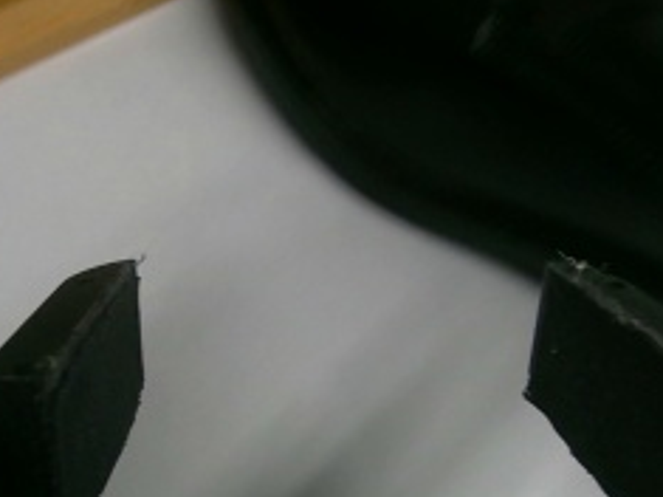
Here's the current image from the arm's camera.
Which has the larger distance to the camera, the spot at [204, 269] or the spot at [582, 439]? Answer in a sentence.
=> From the camera's viewpoint, the farther of the spot at [204, 269] and the spot at [582, 439] is the spot at [204, 269].
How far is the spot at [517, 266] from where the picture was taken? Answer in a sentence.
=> The camera is separated from the spot at [517, 266] by 0.200 metres.
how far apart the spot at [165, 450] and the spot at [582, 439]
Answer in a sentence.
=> Measured in 3D, the distance from the spot at [165, 450] to the spot at [582, 439] is 0.106 metres.
